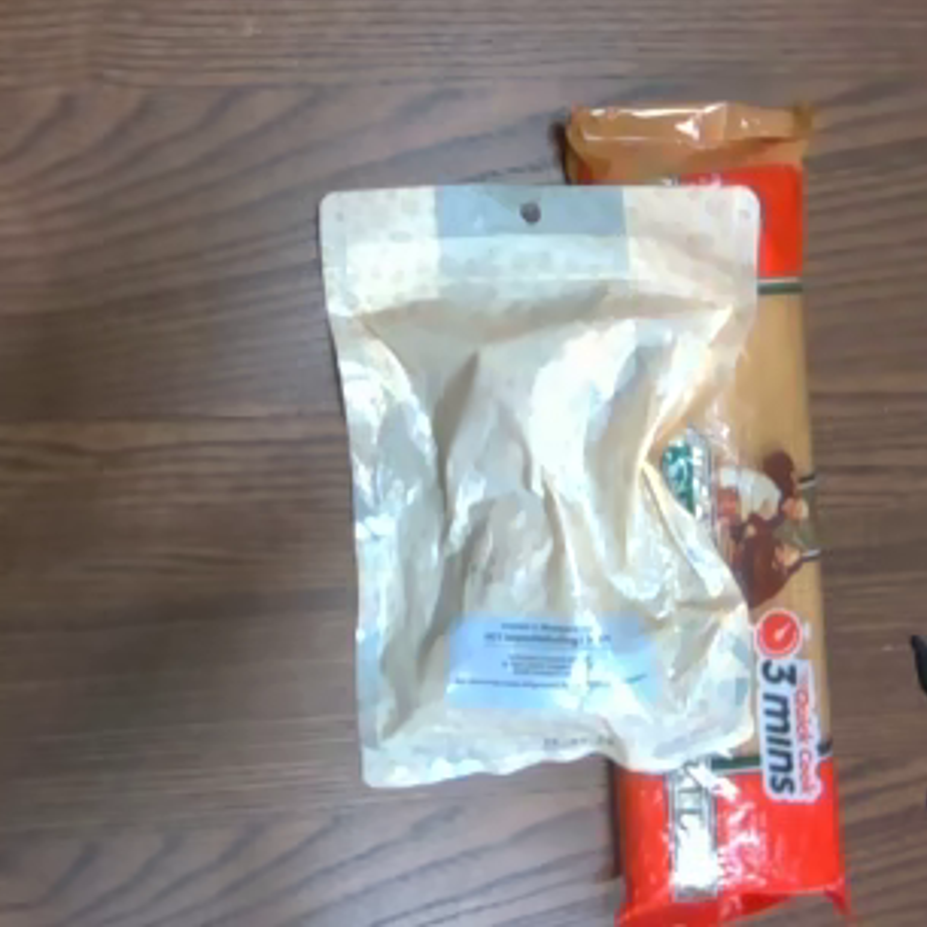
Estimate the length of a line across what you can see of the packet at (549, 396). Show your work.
Real size: about 21.9 cm
Opposite edges: (537, 190), (570, 757)
Size in pixels = sqrt((570 - 537)^2 + (757 - 190)^2) = 568 px
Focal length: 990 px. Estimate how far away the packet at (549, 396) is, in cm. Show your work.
Depth = focal length * real size / size in pixels = 990 * 21.9 / 568 = 38.2 cm
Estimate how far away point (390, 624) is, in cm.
38.8
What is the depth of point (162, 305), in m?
0.376
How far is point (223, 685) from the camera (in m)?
0.383
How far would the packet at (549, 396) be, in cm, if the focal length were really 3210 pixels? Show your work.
Depth = focal length * real size / size in pixels = 3210 * 21.9 / 568 = 123.8 cm
